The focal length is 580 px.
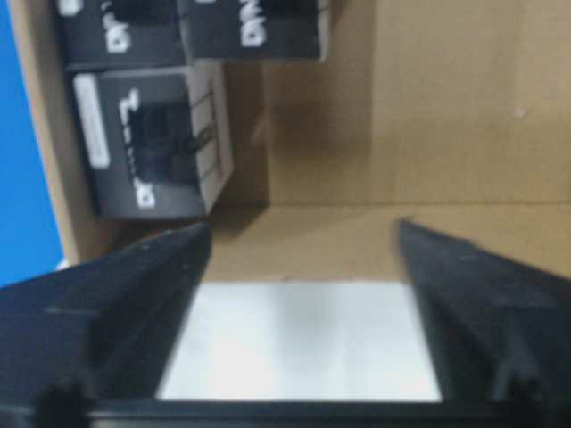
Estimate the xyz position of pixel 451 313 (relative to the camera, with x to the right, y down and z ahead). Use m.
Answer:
(0.034, 0.019, 0.118)

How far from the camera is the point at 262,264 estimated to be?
243mm

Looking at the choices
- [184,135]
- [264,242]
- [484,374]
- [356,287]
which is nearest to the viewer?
[484,374]

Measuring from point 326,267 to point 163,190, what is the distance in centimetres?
7.3

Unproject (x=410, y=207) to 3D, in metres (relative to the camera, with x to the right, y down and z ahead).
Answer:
(0.062, -0.007, 0.281)

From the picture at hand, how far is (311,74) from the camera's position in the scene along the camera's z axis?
26.1 cm

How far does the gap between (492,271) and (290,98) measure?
17.7 centimetres

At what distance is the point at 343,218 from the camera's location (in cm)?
27.5

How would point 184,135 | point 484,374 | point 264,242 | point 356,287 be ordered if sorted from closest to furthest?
1. point 484,374
2. point 184,135
3. point 264,242
4. point 356,287

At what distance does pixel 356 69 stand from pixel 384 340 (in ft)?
0.475

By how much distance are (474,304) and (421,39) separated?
0.177 metres

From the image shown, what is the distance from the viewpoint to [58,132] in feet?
0.708

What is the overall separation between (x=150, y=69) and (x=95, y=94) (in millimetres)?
24

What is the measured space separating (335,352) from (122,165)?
16.0cm

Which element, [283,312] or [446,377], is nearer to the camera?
[446,377]

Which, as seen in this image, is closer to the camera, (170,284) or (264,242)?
(170,284)

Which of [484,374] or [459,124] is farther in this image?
[459,124]

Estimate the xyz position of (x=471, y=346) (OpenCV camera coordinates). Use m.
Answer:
(0.040, 0.026, 0.121)

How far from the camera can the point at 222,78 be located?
262 millimetres

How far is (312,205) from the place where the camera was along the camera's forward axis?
28.8 centimetres

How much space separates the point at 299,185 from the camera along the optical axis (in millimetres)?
284

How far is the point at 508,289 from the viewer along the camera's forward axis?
9.8 centimetres

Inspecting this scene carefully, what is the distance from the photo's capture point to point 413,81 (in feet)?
0.843
